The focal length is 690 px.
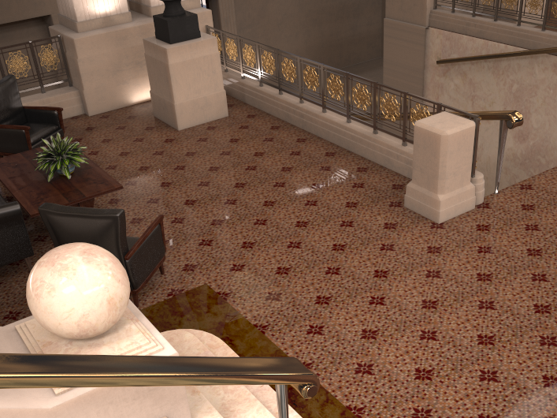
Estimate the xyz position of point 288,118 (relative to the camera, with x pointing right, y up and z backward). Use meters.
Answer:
(0.12, 1.06, -8.51)

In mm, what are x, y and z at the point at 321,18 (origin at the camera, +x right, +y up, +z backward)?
(1183, 5135, -19763)

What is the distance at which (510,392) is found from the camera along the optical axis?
13.6ft

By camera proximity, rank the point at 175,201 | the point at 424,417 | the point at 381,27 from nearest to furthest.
the point at 424,417 < the point at 175,201 < the point at 381,27

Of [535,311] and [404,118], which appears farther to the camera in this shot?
[404,118]

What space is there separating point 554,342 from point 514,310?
0.41 metres

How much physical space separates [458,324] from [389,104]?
2875 millimetres

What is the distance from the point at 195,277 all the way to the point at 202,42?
373 cm

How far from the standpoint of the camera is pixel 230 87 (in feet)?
31.3

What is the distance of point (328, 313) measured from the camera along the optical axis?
501 centimetres

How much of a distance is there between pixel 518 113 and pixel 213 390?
3.67 meters

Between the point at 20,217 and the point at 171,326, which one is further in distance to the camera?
the point at 20,217

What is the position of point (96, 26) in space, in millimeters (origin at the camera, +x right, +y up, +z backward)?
(-2325, 2304, -9250)

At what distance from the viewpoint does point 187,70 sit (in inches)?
330

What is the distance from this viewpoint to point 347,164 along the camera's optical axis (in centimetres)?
733

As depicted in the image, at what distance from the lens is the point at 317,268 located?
5573 mm

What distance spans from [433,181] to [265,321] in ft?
6.70

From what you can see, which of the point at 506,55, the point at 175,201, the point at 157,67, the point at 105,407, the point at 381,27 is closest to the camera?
the point at 105,407

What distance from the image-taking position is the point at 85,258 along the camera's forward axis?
3338 mm

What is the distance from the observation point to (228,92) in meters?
9.61

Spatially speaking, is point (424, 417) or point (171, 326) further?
point (171, 326)

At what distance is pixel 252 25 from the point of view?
1863 centimetres

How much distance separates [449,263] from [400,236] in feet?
1.91
